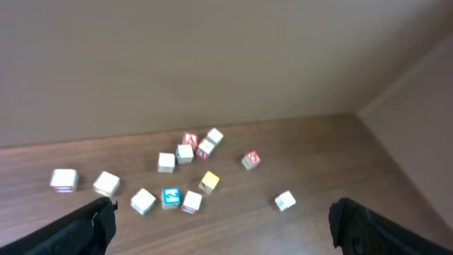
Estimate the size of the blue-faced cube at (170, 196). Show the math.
Actual span: about 4.0 cm
Opposite edges: (170, 187), (172, 208)
Span in pixels = sqrt((172 - 170)^2 + (208 - 187)^2) = 21 px
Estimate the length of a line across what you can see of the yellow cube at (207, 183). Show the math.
Actual span: about 4.2 cm
Opposite edges: (203, 191), (214, 174)
Span in pixels = sqrt((214 - 203)^2 + (191 - 174)^2) = 20 px
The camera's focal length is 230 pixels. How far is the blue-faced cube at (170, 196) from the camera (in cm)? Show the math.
Distance = focal length * actual span / span in pixels = 230 * 4.0 / 21 = 43.8 cm
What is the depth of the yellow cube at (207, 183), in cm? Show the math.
Distance = focal length * actual span / span in pixels = 230 * 4.2 / 20 = 48.3 cm
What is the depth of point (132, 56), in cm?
35.9
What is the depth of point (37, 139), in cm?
43.0
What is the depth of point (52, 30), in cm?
28.8
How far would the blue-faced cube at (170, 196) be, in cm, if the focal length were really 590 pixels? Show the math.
Distance = focal length * actual span / span in pixels = 590 * 4.0 / 21 = 112.4 cm
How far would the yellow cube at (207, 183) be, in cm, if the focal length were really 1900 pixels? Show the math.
Distance = focal length * actual span / span in pixels = 1900 * 4.2 / 20 = 399.0 cm
